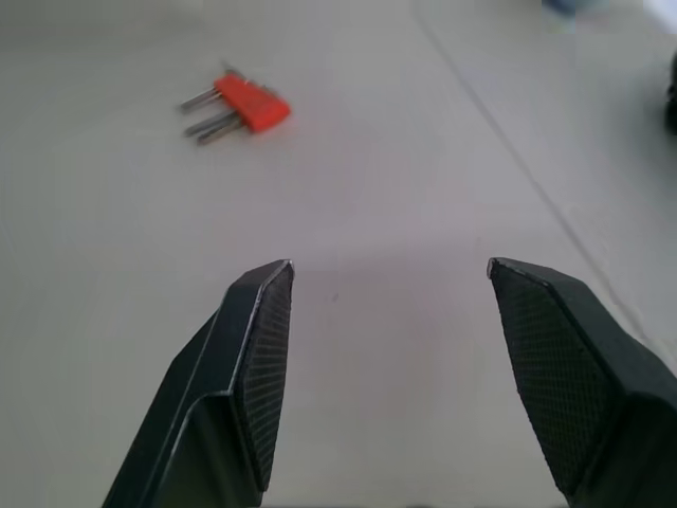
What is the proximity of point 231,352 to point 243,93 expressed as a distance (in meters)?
0.252

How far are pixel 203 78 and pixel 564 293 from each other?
0.933 ft

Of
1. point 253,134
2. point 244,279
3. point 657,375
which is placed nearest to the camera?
point 657,375

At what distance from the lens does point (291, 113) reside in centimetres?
29.0

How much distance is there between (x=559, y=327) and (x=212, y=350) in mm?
57

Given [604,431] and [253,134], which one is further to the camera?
[253,134]

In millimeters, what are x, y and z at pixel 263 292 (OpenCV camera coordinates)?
(-13, 7, 75)

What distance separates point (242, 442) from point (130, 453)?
0.61 inches

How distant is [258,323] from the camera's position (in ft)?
0.229

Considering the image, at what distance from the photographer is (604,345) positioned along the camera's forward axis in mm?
62

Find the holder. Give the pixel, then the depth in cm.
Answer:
(251,103), 27.5 cm

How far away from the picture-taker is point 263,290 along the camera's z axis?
7.6 cm

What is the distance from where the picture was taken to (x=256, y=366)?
67 mm

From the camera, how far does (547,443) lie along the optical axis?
0.243 feet

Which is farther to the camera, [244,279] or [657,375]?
[244,279]

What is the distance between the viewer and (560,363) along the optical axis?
70 mm

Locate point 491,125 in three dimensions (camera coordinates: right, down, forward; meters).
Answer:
(0.127, -0.105, 0.338)

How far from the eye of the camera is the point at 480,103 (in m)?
0.351
